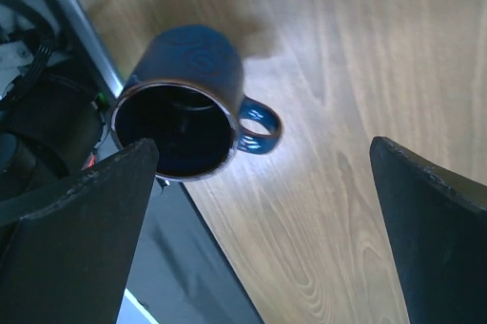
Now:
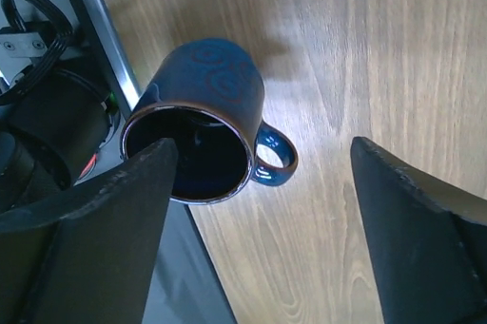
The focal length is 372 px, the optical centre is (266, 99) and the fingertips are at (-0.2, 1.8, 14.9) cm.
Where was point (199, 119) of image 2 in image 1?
[182, 104]
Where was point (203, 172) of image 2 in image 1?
[193, 150]
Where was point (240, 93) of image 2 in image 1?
[216, 67]
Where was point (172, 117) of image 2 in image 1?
[155, 100]
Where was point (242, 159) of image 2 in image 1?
[226, 128]
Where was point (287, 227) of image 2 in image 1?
[290, 206]
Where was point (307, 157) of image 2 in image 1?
[297, 131]
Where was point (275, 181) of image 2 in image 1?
[263, 149]
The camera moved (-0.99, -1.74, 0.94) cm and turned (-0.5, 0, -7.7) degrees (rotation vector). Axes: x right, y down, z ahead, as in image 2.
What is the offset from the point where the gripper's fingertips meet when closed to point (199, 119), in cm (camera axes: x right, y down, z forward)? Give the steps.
Same point in image 1: (182, 104)
Lens distortion: small
Without the rotation = (182, 104) rotated by (0.5, 0, 7.7) degrees = (182, 89)
Disparity in y = 89 − 119 = -30 px
Pixels from centre = 89 − 99 = -10 px
Depth = (focal length × move down − pixels from centre × move ahead) / disparity = (372 × (-1.74) − (-10) × 0.94) / (-30) = (-647.28 − (-9.4)) / (-30) = -637.88 / (-30) = 21.3 cm
Right of the camera = (x − centre x) × depth / focal length = (199 − 266) × 21.3 / 372 = -3.8 cm
Down from the camera = (y − centre y) × depth / focal length = (119 − 99) × 21.3 / 372 = 1.1 cm
From the fingertips = (right, down, depth) − fingertips = (-3.8, 1.1, 21.3) − (-0.2, 1.8, 14.9) = (-3.6, -0.7, 6.4) cm
Between the fingers? no
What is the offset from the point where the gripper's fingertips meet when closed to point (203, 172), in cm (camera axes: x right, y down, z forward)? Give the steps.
Same point in image 1: (193, 150)
Lens distortion: small
Without the rotation = (193, 150) rotated by (0.5, 0, 7.7) degrees = (187, 136)
Disparity in y = 136 − 172 = -36 px
Pixels from centre = 136 − 99 = 37 px
Depth = (focal length × move down − pixels from centre × move ahead) / disparity = (372 × (-1.74) − 37 × 0.94) / (-36) = (-647.28 − 34.78) / (-36) = -682.06 / (-36) = 18.9 cm
Right of the camera = (x − centre x) × depth / focal length = (203 − 266) × 18.9 / 372 = -3.2 cm
Down from the camera = (y − centre y) × depth / focal length = (172 − 99) × 18.9 / 372 = 3.7 cm
From the fingertips = (right, down, depth) − fingertips = (-3.2, 3.7, 18.9) − (-0.2, 1.8, 14.9) = (-3.0, 1.9, 4.0) cm
Between the fingers? no
